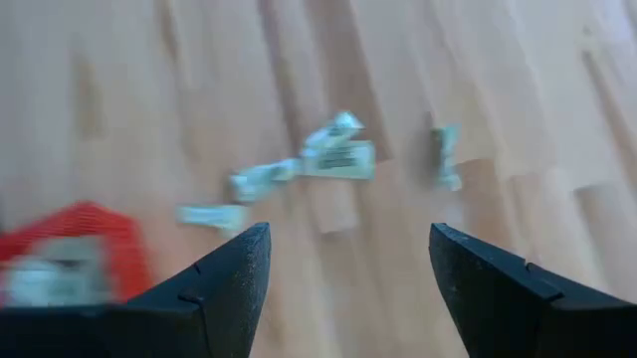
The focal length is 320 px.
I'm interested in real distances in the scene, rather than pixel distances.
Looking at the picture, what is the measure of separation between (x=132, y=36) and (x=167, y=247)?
0.721ft

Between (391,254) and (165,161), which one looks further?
(165,161)

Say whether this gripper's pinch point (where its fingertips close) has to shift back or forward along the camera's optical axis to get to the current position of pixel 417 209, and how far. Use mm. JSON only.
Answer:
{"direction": "forward", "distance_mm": 168}

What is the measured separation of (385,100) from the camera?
0.290m

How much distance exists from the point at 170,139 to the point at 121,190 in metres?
0.070

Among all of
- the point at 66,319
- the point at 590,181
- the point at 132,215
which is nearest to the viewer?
the point at 66,319

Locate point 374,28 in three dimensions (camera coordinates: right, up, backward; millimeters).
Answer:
(47, 140, -298)

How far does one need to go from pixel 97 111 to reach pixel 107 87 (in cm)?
2.8

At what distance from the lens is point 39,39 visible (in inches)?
13.59

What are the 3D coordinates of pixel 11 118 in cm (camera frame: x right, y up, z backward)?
(-33.2, 6.5, -33.9)

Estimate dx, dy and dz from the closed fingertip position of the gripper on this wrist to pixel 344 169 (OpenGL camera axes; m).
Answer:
(0.008, 0.028, -0.178)

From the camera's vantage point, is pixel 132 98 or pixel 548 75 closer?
pixel 548 75

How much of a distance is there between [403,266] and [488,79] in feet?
0.584

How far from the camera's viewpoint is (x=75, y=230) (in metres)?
0.279

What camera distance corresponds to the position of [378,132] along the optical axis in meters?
0.288

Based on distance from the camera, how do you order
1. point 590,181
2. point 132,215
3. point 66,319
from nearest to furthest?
point 66,319 → point 590,181 → point 132,215

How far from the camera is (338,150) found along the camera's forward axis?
289mm

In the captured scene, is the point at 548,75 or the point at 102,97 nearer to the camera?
the point at 548,75

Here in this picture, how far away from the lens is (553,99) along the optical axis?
0.271 meters

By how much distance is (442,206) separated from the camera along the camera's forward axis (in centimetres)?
27.5

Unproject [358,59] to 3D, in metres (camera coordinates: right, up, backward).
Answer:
(0.032, 0.111, -0.297)

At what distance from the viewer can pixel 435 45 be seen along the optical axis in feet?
0.948

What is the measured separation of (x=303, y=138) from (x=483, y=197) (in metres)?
0.164

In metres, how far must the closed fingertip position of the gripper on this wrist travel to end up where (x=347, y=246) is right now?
0.177

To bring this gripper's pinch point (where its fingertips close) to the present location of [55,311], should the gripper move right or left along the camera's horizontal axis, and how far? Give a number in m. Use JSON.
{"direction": "left", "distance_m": 0.040}

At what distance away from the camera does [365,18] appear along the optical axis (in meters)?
0.300

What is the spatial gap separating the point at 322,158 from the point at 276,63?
0.104 metres
